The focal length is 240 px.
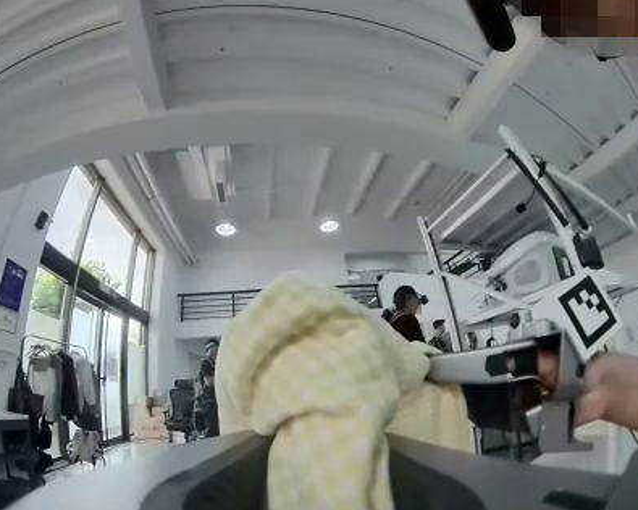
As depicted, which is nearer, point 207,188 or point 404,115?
point 404,115

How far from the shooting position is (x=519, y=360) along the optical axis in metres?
0.17

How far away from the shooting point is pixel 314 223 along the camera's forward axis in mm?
8350

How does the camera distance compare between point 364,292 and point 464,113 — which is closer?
point 464,113

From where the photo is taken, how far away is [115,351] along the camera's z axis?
3.34 metres

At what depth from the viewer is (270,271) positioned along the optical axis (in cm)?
733.1

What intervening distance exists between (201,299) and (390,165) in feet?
21.14

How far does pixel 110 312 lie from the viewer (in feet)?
11.31

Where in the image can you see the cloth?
(327,455)

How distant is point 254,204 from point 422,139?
597.0cm

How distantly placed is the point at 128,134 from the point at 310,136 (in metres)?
1.08

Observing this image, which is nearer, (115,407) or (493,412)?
(493,412)

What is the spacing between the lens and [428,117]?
164.7cm

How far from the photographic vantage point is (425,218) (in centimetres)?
125.1

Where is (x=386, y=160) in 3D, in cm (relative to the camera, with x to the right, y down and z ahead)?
(173.5, -246.1, 619.5)

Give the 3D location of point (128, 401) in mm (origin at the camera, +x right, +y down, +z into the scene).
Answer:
(-3653, 2636, 3274)

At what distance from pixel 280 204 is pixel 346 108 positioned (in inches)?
239.05

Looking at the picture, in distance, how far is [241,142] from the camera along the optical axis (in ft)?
4.67
